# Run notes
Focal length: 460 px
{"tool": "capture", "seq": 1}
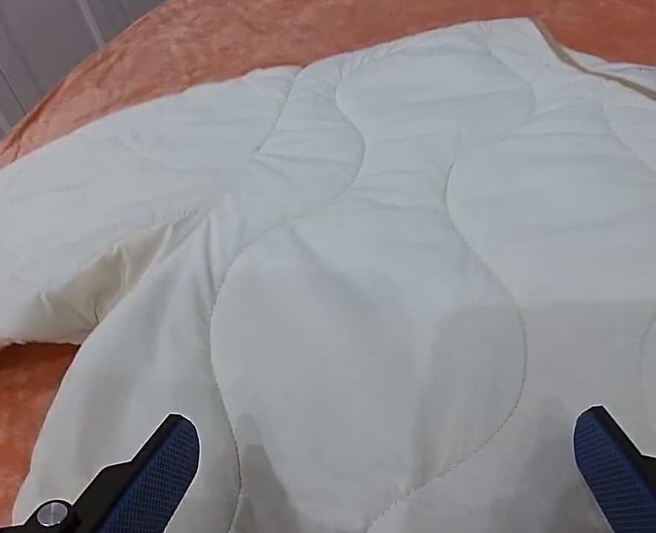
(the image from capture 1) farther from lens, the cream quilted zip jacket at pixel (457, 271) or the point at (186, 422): the cream quilted zip jacket at pixel (457, 271)
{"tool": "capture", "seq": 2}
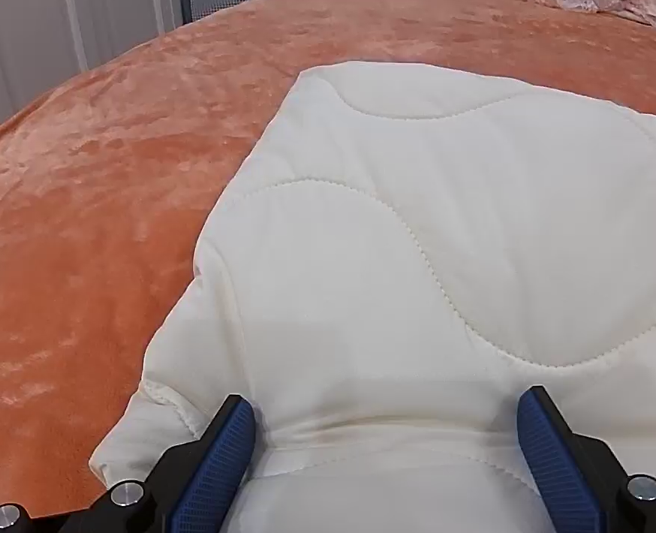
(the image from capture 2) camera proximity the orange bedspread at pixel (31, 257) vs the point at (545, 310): the point at (545, 310)
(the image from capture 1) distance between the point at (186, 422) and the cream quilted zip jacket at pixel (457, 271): 99 millimetres
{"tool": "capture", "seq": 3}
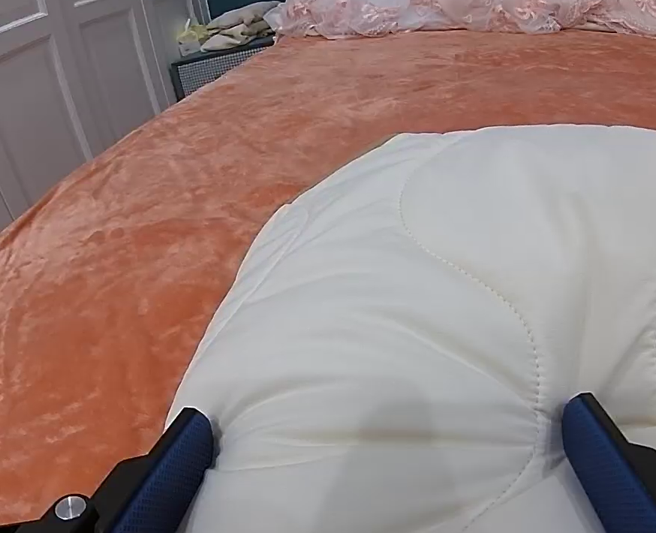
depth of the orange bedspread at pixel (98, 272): 294 millimetres
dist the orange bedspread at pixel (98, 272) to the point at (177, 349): 121 millimetres
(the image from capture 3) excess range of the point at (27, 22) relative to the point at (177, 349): 683 millimetres
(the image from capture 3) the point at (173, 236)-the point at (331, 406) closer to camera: the point at (331, 406)
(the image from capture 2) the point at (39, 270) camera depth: 180 millimetres
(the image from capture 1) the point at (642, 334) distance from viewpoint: 121 millimetres
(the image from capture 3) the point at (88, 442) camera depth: 176 millimetres
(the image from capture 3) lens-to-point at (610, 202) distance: 115 millimetres
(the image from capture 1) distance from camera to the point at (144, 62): 417 millimetres
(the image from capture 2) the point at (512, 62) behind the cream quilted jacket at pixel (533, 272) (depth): 269 millimetres
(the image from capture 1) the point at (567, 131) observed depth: 188 millimetres
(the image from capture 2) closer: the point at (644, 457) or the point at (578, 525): the point at (578, 525)
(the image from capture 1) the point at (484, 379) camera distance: 126 millimetres
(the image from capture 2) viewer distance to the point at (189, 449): 87 millimetres
